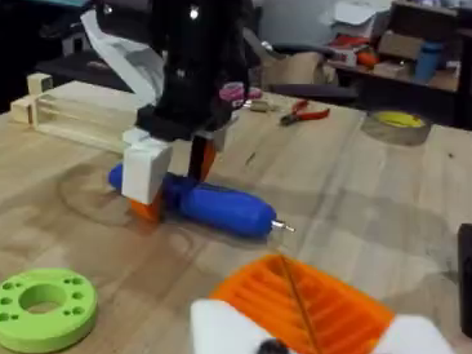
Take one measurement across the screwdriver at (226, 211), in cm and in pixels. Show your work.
Physical size ≈ 4.5 cm
Edges: (221, 229), (234, 190)
Apparent size = sqrt((234 - 221)^2 + (229 - 190)^2) = 41 px
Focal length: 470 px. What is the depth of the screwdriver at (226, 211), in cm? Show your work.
Distance = focal length * physical size / apparent size = 470 * 4.5 / 41 = 51.6 cm
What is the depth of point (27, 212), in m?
0.537
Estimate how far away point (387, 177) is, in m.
0.661
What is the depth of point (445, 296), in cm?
44.9
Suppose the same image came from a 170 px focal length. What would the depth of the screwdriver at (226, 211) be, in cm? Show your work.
Distance = focal length * physical size / apparent size = 170 * 4.5 / 41 = 18.7 cm
